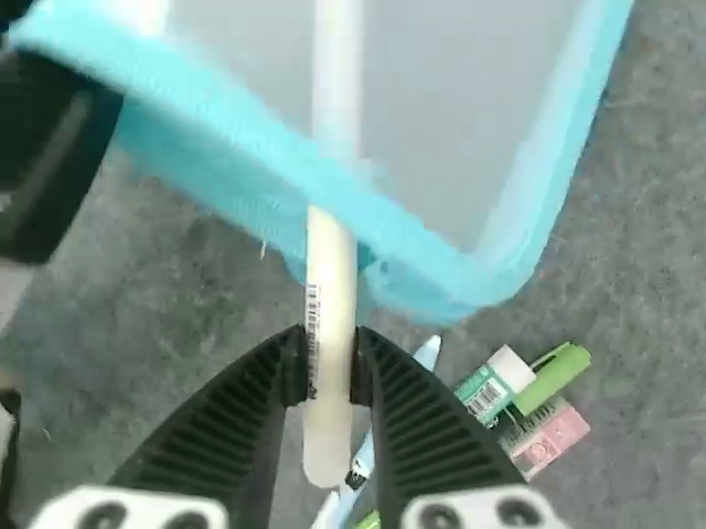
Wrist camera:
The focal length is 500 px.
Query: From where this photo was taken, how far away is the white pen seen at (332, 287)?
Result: The camera is 0.130 m from the white pen seen at (332, 287).
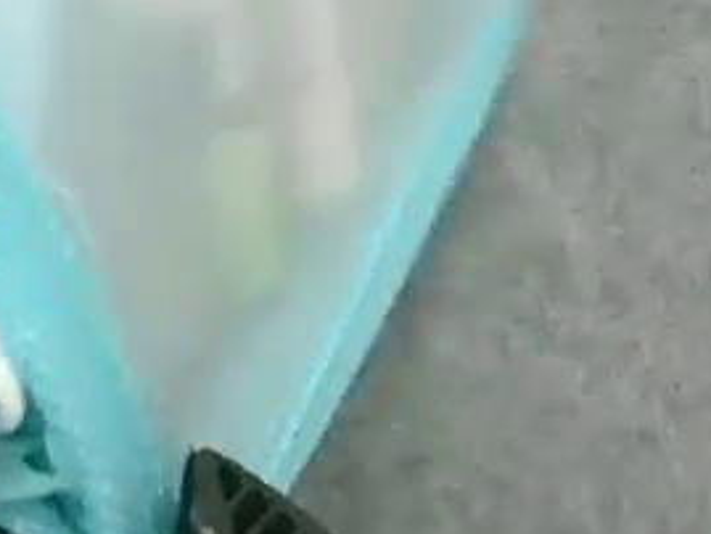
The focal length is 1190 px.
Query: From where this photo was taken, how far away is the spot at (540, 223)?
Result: The camera is 0.258 m from the spot at (540, 223).
